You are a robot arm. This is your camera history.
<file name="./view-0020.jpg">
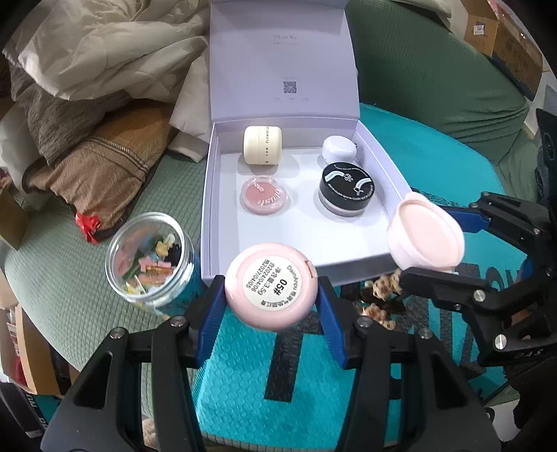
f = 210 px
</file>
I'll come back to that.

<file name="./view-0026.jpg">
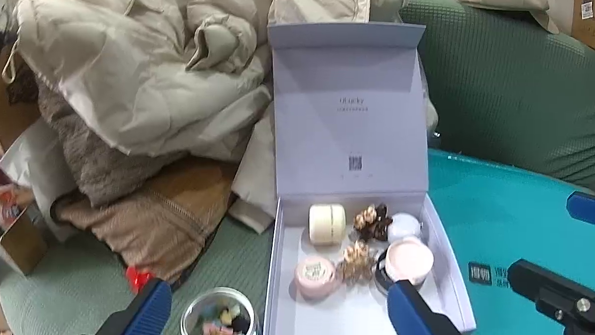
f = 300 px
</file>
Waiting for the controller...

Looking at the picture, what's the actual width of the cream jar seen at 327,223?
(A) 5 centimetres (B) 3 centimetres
(A) 5 centimetres
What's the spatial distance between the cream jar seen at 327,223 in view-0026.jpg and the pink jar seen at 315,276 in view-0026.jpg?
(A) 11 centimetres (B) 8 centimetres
(B) 8 centimetres
